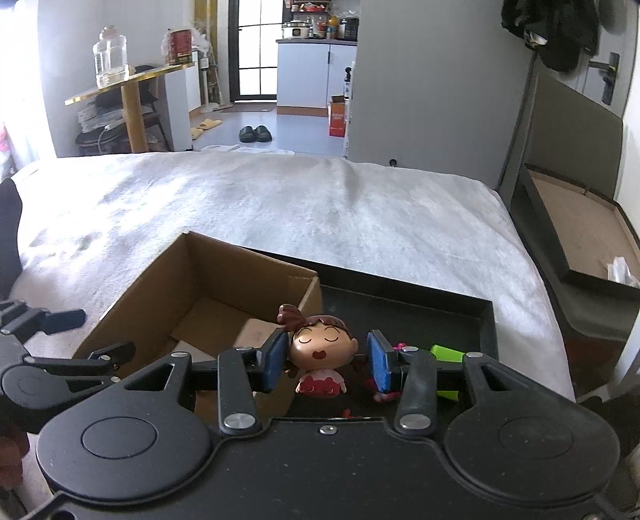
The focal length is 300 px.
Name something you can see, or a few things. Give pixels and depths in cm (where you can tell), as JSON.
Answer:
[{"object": "doll", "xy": [322, 352], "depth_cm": 11.9}, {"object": "green cube", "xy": [446, 354]}, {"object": "tray", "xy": [490, 320], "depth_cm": 30.7}, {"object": "box", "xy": [224, 272], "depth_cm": 29.2}, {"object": "pink toy", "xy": [398, 346]}]

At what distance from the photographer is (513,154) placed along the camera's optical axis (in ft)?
4.433

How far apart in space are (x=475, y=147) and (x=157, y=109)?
1.852 m

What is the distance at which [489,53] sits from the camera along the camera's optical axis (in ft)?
3.437

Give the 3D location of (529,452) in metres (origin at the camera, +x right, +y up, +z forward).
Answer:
(0.040, -0.037, 0.039)

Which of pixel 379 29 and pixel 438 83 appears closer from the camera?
pixel 379 29

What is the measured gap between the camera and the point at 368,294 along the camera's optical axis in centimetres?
36.3

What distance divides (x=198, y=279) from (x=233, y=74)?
331.4cm

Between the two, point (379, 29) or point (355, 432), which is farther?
point (379, 29)

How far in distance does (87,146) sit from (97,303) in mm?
1435

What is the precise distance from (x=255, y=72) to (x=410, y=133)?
7.390 feet

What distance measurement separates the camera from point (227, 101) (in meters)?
2.883

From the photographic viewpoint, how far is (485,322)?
1.050 ft

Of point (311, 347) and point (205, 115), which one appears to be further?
point (205, 115)

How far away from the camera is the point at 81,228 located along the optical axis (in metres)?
0.458

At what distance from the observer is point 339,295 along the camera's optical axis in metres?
0.363

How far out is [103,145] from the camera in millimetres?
1115

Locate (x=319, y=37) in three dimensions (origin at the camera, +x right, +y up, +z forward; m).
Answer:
(-0.077, 2.049, 2.129)
